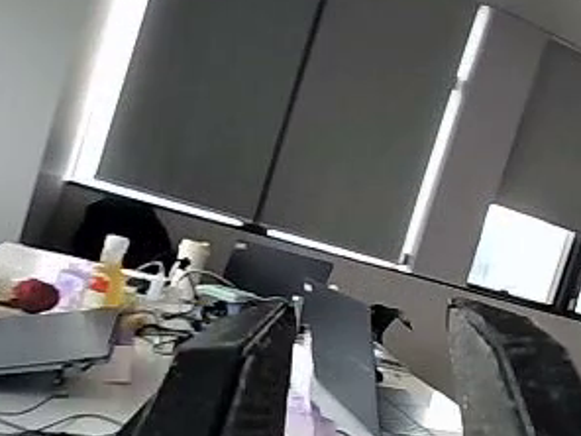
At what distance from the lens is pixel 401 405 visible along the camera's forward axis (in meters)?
1.186

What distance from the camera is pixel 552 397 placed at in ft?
0.204

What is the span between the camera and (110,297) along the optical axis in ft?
3.848

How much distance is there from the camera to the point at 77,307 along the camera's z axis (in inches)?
46.86

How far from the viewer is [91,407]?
81.4cm

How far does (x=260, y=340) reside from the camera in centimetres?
7.9

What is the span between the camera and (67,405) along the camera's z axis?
2.634 feet

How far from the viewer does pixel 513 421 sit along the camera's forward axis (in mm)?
62

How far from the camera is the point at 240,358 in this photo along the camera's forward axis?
0.241ft
